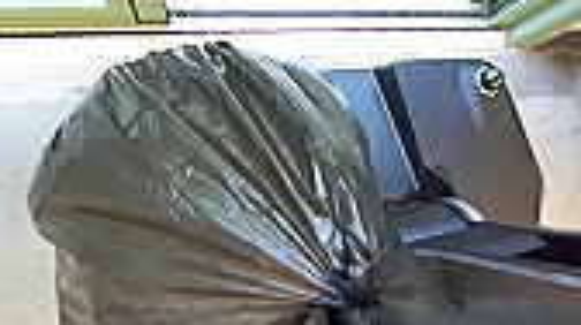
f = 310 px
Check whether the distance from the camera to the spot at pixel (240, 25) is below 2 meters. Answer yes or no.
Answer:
Yes
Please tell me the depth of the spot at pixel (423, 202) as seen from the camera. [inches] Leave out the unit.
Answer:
18.2
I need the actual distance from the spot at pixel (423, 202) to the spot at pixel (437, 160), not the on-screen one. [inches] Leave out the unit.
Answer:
4.1
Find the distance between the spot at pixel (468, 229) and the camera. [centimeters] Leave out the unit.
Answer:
37.4
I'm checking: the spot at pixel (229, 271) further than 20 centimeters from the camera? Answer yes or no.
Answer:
No
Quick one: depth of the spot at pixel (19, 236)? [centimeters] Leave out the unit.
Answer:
63.7
